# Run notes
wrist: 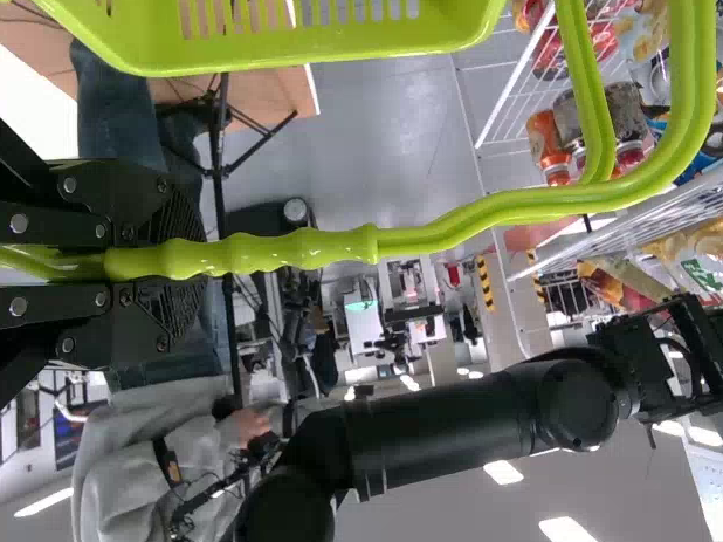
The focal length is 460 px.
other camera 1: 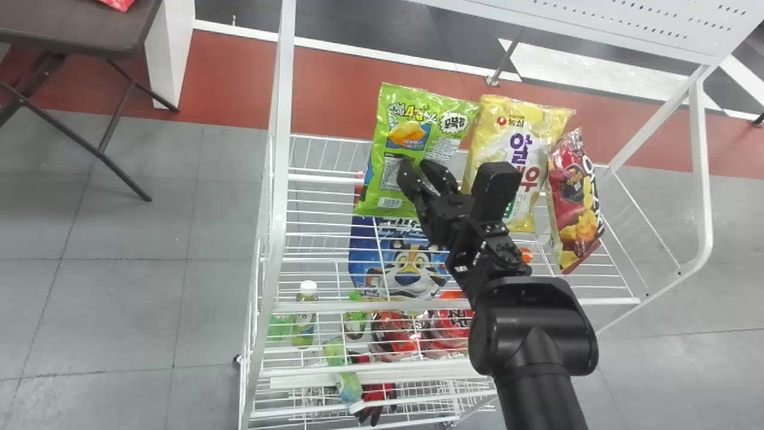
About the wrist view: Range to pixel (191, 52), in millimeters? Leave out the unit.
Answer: 330
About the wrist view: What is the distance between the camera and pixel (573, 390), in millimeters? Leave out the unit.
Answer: 375
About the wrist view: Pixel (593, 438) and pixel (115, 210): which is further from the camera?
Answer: pixel (593, 438)
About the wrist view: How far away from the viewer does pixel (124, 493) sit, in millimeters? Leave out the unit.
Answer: 1025
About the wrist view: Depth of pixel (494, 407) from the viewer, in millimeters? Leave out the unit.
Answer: 379
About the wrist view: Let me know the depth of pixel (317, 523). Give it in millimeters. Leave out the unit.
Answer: 339
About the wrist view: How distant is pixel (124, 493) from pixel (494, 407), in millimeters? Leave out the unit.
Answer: 987
